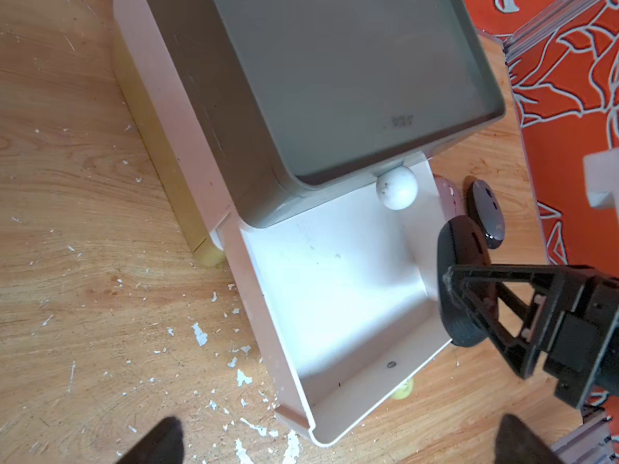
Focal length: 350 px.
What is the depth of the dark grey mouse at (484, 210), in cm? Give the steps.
Actual size ≈ 9.5 cm
Endpoints: (470, 185), (502, 240)
Size in pixels = √((502 − 470)² + (240 − 185)²) = 64 px
Depth = focal length × actual size ÷ size in pixels = 350 × 9.5 ÷ 64 = 52.0 cm
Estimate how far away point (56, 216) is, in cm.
28.1
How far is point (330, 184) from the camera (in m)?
0.167
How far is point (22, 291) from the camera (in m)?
0.260
